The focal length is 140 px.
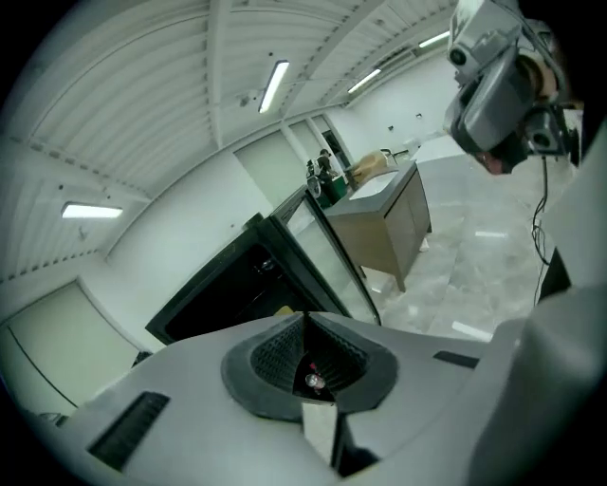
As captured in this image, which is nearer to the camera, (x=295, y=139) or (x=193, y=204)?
(x=193, y=204)

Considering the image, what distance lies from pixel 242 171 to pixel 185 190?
144.7 centimetres

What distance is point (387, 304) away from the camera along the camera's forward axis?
1.024 m

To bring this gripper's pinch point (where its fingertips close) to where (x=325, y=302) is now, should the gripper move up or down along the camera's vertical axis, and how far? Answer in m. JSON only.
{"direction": "down", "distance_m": 0.105}

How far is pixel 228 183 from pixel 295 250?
3636 millimetres

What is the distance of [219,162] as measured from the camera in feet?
9.639

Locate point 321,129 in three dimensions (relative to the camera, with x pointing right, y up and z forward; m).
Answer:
(0.529, 3.702, 3.997)

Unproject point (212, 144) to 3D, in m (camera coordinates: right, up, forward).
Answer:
(-2.156, 2.282, 2.640)

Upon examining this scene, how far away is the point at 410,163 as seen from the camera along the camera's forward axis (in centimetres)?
95.9

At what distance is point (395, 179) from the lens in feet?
2.880

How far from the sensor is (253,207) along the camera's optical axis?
3.401 m

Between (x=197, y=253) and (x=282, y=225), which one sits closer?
(x=282, y=225)

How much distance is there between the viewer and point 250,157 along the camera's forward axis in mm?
3296

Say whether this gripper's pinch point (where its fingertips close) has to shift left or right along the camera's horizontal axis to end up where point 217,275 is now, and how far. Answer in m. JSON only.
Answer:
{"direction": "left", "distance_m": 0.200}

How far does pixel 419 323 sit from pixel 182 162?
15.142 feet

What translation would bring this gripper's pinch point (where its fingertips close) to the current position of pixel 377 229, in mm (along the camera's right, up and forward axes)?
(439, 131, 711)

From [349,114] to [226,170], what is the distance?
4.674 metres

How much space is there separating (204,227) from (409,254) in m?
3.738

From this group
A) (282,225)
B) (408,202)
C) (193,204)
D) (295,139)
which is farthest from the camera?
(295,139)

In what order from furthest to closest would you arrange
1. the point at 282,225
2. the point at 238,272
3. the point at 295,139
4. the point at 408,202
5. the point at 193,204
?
the point at 295,139
the point at 193,204
the point at 408,202
the point at 238,272
the point at 282,225

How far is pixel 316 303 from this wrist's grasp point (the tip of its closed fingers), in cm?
27.8

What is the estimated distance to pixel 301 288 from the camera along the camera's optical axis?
343 mm

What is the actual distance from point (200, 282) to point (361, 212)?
83.8cm

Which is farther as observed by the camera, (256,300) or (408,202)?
(408,202)

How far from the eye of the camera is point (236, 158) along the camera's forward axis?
311.0cm

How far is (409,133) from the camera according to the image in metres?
3.322

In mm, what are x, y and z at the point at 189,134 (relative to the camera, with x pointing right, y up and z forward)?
(-2120, 1976, 1821)
